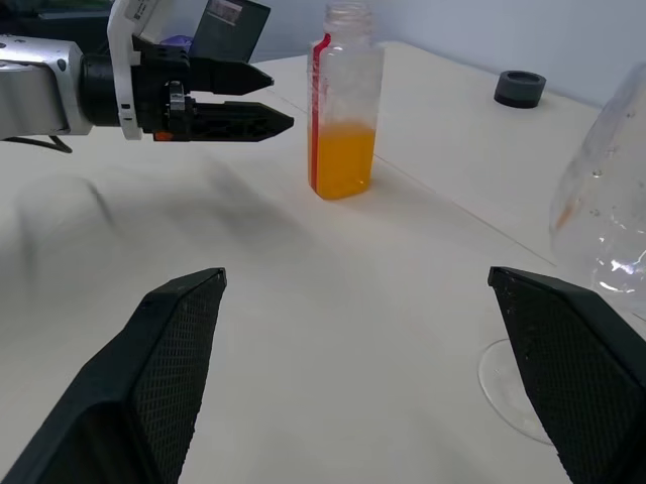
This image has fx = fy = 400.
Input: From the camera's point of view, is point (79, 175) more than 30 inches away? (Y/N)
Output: N
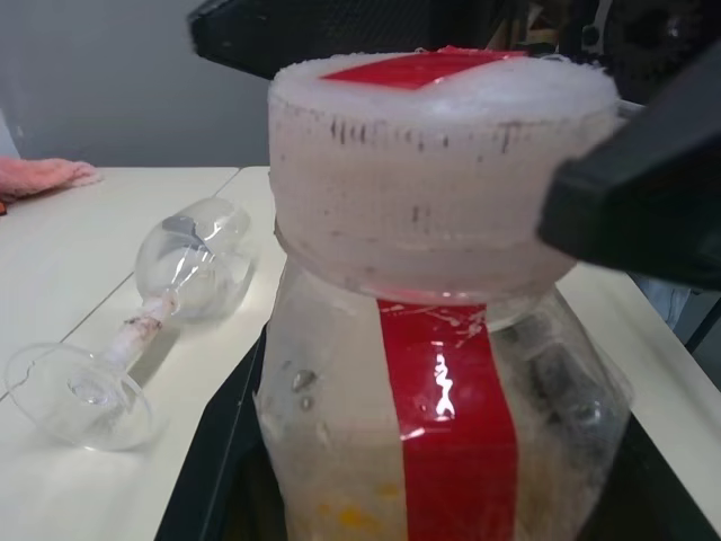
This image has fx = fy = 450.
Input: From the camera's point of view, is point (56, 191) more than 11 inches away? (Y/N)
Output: Y
